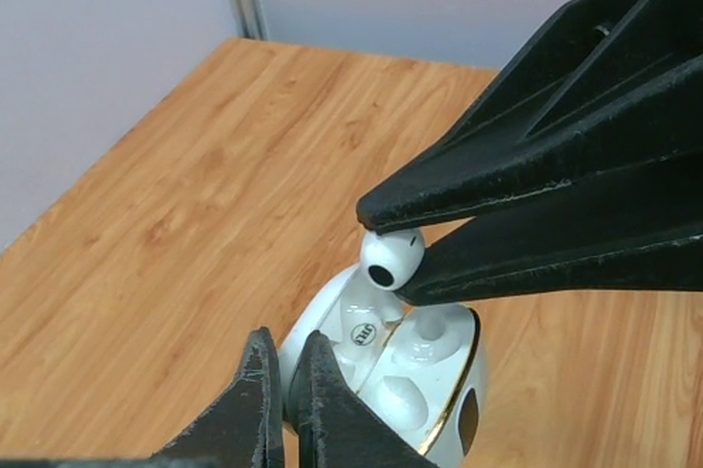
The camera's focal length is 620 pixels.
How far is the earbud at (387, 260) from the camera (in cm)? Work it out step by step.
Real size ≈ 1.4 cm
Edge pixels: (360, 260), (420, 260)
Apparent size = 420 - 360 = 60 px
Depth = focal length * real size / apparent size = 620 * 1.4 / 60 = 14.5 cm
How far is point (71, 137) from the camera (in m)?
0.687
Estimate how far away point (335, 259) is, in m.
0.561
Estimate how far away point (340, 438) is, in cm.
8.6
